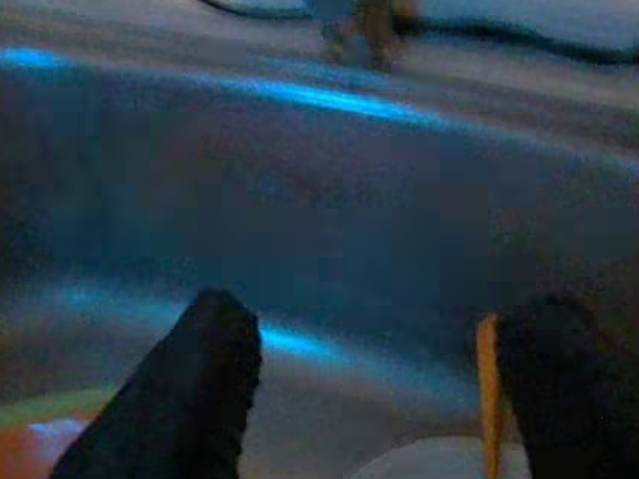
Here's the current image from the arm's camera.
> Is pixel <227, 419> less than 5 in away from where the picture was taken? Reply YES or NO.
YES
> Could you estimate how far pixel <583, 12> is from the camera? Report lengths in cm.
32.6 cm
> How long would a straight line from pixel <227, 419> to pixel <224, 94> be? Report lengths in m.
0.256 m
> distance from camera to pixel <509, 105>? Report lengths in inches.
11.7 in
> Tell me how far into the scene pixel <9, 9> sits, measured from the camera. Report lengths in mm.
353 mm
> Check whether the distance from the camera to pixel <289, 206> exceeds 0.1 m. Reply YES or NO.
YES
